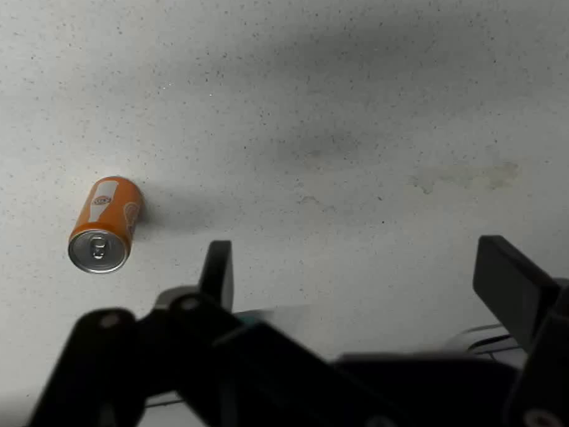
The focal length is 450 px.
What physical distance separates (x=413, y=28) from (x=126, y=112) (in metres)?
0.30

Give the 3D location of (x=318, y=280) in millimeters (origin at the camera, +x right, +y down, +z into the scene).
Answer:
(46, 90, 617)

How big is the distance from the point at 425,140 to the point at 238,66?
9.08 inches

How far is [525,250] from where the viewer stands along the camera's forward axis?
25.31 inches

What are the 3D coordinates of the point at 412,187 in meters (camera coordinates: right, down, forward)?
(0.156, -0.032, 0.558)

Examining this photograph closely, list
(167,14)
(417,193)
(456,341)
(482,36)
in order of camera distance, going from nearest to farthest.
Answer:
(167,14) < (482,36) < (417,193) < (456,341)

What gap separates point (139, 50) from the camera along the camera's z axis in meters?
0.43

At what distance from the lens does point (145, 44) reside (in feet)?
1.40

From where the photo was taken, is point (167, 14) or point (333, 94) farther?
point (333, 94)

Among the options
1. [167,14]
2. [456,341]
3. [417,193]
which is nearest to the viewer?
[167,14]

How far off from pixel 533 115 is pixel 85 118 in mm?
496

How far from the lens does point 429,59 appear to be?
47.6 centimetres

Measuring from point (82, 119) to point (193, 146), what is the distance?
115mm

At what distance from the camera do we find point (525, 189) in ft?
1.92

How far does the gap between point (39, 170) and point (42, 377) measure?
1.108 ft

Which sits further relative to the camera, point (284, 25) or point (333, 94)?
point (333, 94)

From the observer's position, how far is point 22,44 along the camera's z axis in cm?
41.0

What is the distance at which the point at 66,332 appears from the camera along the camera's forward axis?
1.982 feet

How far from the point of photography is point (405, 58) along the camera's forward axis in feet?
1.55

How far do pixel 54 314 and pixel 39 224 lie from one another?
143mm

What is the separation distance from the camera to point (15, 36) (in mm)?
405

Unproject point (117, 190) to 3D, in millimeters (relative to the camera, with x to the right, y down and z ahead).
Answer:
(-176, -25, 471)

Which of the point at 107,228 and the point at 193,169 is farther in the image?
the point at 193,169
